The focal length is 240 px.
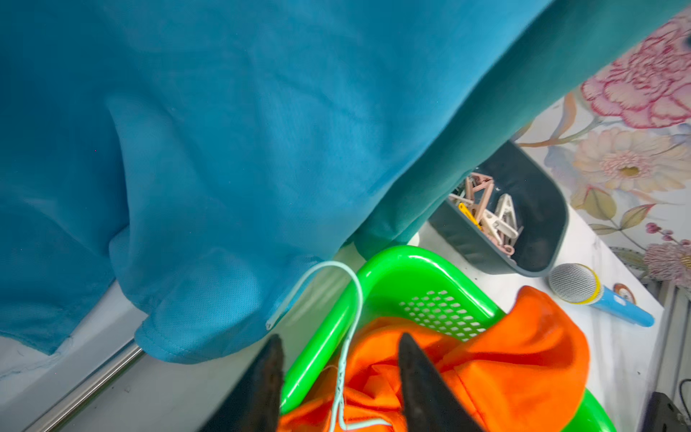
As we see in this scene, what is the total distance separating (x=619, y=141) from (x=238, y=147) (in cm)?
59.4

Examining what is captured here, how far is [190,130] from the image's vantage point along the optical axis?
0.384 ft

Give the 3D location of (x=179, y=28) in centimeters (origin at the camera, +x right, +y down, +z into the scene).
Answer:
(-5.0, -5.2, 7.4)

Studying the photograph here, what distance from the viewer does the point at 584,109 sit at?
1.368 ft

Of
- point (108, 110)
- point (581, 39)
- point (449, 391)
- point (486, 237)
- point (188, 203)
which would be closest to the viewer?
point (449, 391)

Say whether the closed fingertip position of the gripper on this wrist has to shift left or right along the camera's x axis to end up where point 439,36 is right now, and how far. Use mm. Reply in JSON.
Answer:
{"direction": "right", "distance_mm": 20}

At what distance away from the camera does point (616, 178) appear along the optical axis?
0.428 meters

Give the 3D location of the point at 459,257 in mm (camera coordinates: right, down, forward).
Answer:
(157, 59, 324)

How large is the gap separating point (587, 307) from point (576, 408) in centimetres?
27.7

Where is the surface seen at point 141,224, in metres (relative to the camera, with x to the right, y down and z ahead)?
(-0.137, 0.009, 0.165)

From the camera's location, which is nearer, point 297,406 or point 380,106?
point 380,106

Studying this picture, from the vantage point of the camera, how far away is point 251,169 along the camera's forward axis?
0.120 meters

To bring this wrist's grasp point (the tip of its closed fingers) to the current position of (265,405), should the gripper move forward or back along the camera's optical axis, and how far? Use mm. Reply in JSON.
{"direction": "back", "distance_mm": 20}

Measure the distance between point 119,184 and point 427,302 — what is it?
0.262 meters

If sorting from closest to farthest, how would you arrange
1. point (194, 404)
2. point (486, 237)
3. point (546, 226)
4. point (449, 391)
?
point (449, 391) → point (194, 404) → point (486, 237) → point (546, 226)

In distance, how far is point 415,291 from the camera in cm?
23.1

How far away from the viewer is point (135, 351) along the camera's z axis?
180 millimetres

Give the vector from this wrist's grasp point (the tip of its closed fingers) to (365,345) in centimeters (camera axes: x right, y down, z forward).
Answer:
(1.9, 5.5, 10.8)

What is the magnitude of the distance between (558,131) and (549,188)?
20.2cm

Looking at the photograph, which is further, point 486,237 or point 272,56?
point 486,237

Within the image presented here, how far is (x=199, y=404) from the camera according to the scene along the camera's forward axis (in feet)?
0.675

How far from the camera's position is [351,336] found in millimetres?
168

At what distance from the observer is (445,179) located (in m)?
0.157

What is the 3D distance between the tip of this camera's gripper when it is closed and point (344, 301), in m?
0.081

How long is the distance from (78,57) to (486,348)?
30.2 centimetres

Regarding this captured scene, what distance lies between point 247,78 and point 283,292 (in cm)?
13.6

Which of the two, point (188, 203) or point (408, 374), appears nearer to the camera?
point (408, 374)
